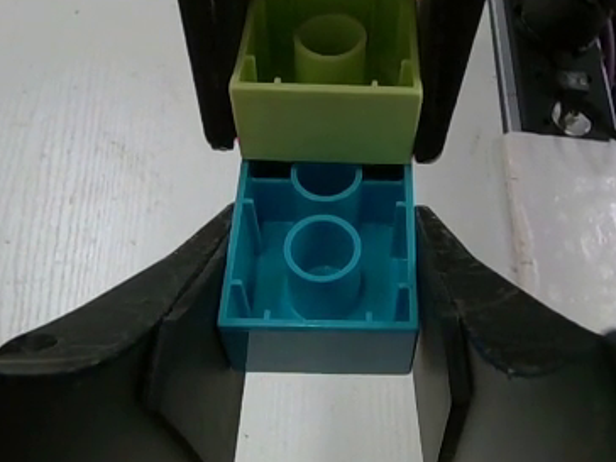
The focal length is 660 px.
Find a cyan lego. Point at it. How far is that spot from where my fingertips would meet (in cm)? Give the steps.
Where the fingertips would meet: at (327, 218), depth: about 14.9 cm
Cyan lego: at (320, 276), depth: about 12.3 cm
Ahead = object depth - fingertip depth = 12.3 - 14.9 = -2.6 cm
Right of the fingertips: about 0.0 cm
Down from the fingertips: about 0.8 cm
Distance = sqrt(ahead^2 + right^2 + down^2) = sqrt((-2.6)^2 + 0.0^2 + 0.8^2) = 2.7 cm
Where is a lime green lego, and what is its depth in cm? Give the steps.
Position in the image: (324, 87)
Opposite edges: (236, 65), (419, 72)
Apparent span = sqrt((419 - 236)^2 + (72 - 65)^2) = 183 px
Actual span: about 3.1 cm
Depth = focal length * actual span / apparent span = 660 * 3.1 / 183 = 11.2 cm
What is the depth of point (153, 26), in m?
0.449
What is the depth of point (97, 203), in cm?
38.7
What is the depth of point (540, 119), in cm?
47.7
